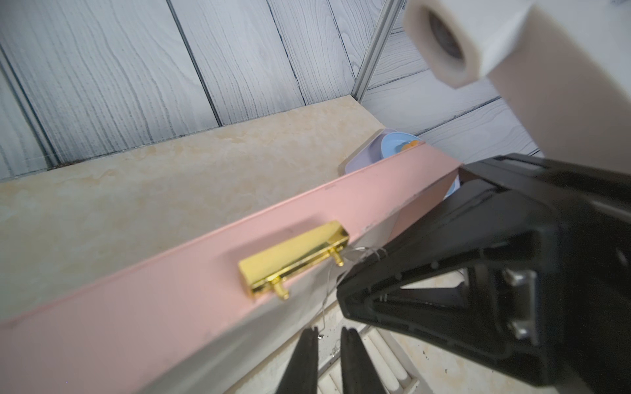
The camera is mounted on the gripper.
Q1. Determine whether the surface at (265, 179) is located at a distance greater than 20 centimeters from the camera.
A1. Yes

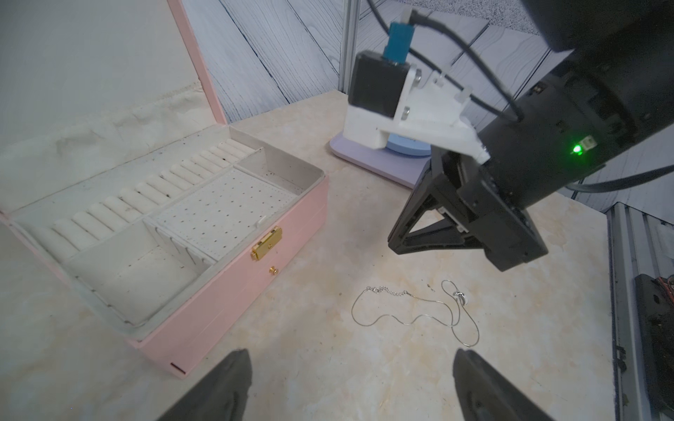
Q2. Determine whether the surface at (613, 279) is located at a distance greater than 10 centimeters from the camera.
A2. Yes

